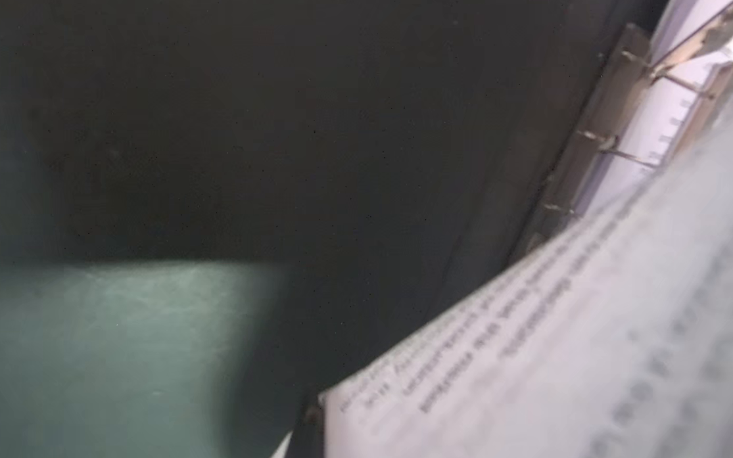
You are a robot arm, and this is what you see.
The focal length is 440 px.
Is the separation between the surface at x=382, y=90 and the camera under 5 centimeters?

nope

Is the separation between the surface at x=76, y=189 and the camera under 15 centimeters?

yep

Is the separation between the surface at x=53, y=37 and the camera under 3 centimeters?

nope

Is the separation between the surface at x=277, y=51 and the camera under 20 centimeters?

yep

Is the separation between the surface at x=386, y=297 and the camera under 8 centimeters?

nope

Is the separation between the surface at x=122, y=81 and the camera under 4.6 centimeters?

nope

